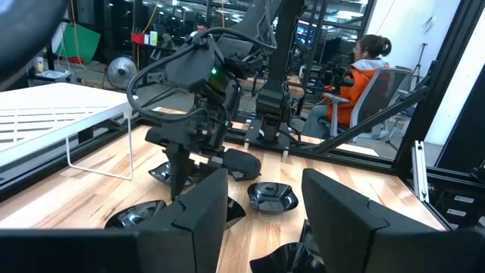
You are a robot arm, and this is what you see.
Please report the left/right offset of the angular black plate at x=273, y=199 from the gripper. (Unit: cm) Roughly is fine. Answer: 4 to the right
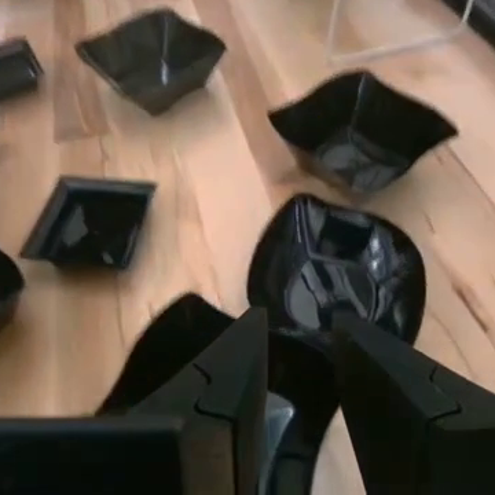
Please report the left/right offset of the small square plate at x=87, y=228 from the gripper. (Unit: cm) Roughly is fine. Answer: 11 to the left
